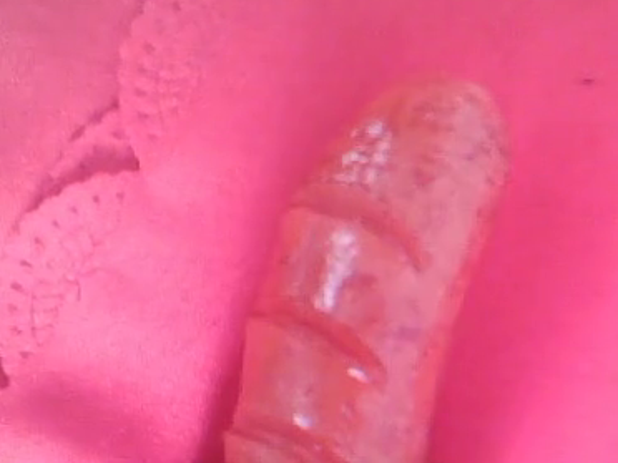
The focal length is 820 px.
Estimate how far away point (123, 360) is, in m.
0.121
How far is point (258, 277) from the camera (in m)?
0.121
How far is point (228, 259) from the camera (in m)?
0.121
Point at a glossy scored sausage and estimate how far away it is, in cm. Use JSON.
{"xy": [384, 233], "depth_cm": 10.3}
